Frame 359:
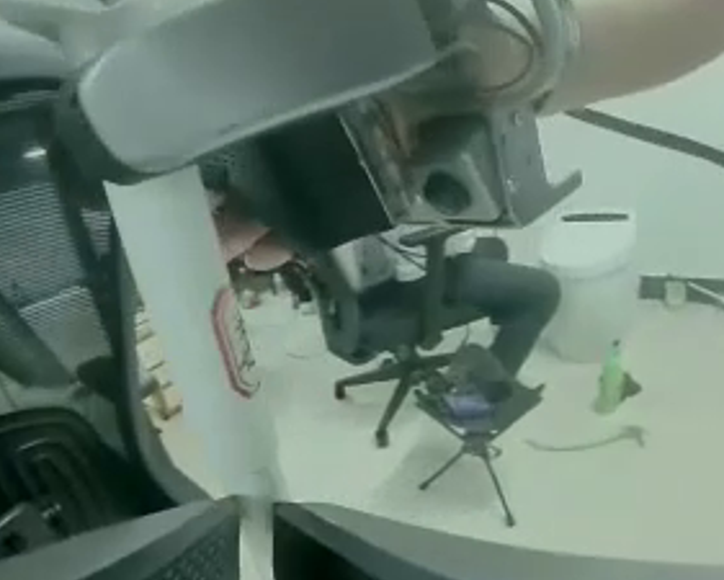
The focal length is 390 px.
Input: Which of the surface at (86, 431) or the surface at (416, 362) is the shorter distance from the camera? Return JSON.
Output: {"estimate": "surface at (86, 431)"}
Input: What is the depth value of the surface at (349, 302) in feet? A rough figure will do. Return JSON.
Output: {"estimate_ft": 4}
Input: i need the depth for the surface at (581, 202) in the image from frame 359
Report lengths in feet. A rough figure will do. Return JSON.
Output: {"estimate_ft": 7}
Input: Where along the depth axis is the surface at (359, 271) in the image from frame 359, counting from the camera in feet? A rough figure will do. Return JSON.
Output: {"estimate_ft": 4}
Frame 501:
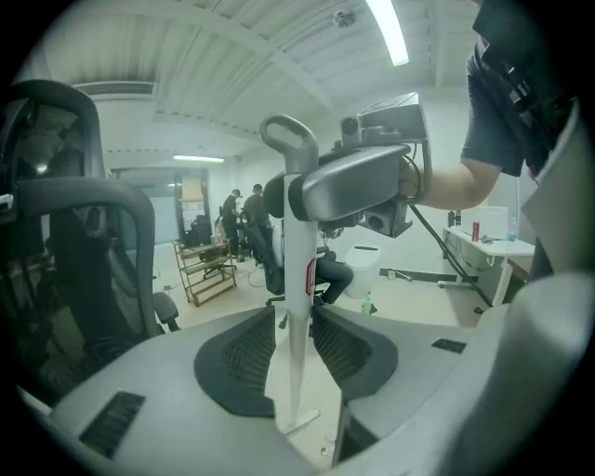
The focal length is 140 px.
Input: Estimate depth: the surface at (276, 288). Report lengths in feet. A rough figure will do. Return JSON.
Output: {"estimate_ft": 4}
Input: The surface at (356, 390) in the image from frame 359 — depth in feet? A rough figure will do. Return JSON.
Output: {"estimate_ft": 6}
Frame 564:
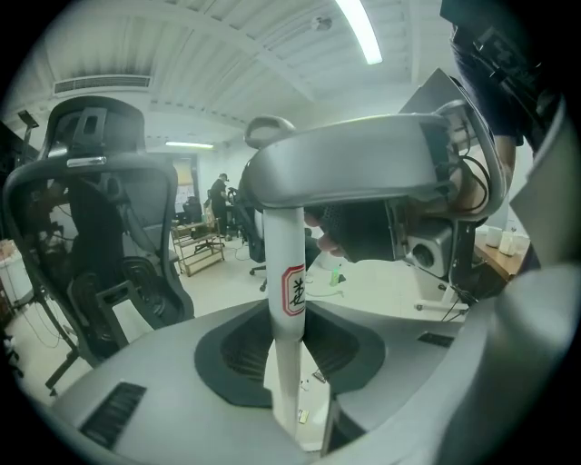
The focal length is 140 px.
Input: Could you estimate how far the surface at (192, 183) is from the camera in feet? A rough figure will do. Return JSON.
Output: {"estimate_ft": 12}
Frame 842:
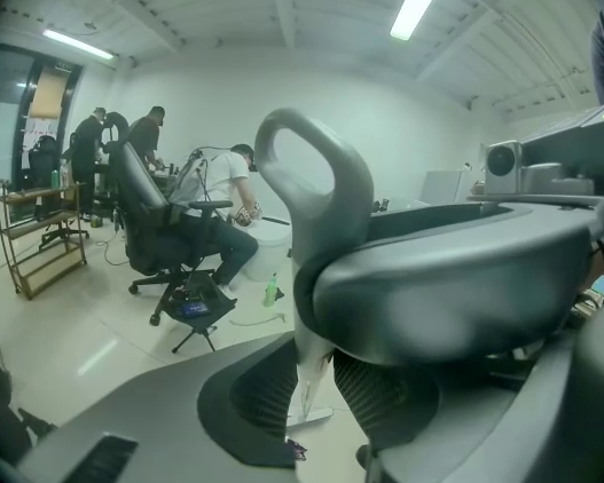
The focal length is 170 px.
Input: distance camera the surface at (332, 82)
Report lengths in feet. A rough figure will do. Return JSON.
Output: {"estimate_ft": 5}
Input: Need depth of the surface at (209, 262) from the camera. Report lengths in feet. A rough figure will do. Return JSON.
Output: {"estimate_ft": 5}
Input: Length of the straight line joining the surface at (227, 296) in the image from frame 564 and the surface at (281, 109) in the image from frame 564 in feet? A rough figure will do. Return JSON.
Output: {"estimate_ft": 12}
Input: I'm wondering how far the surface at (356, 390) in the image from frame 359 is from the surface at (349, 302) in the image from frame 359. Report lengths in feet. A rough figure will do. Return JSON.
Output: {"estimate_ft": 2}
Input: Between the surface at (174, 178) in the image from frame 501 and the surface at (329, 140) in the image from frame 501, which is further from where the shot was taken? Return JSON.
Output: {"estimate": "surface at (174, 178) in the image from frame 501"}
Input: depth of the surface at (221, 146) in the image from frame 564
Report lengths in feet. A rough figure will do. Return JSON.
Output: {"estimate_ft": 13}
